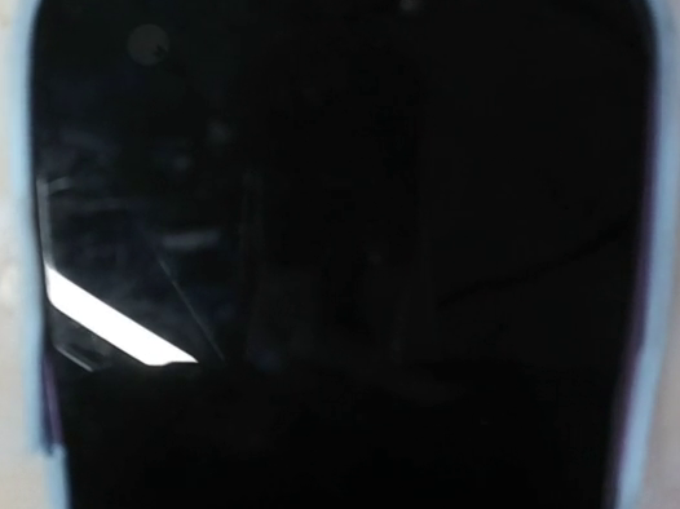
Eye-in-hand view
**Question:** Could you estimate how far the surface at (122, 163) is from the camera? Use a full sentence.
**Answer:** Looking through the camera, the surface at (122, 163) is about 3 inches away.

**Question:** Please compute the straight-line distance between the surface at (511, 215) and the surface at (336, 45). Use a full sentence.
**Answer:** distance from the surface at (511, 215) to the surface at (336, 45) is roughly 1 inch

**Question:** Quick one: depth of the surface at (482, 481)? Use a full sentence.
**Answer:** The surface at (482, 481) is at a depth of 3 inches.

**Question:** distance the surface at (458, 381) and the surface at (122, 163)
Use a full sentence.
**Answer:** In the real scene, the surface at (458, 381) and the surface at (122, 163) are separated by 2 inches, point to point.

